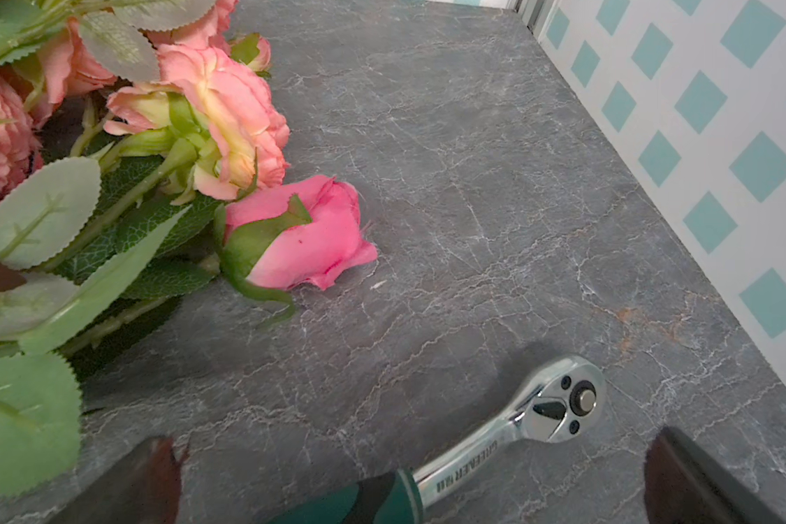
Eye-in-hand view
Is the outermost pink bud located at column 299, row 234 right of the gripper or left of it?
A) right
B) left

B)

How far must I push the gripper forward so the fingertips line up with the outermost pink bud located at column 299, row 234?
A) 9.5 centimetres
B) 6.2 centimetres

A)

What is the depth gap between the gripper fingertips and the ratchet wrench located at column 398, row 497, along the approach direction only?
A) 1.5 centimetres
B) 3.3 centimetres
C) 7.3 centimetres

B)

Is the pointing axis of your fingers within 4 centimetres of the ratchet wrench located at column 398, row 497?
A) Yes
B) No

B)

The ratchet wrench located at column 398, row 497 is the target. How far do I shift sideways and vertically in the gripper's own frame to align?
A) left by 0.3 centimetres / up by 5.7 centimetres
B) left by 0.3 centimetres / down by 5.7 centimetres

B)

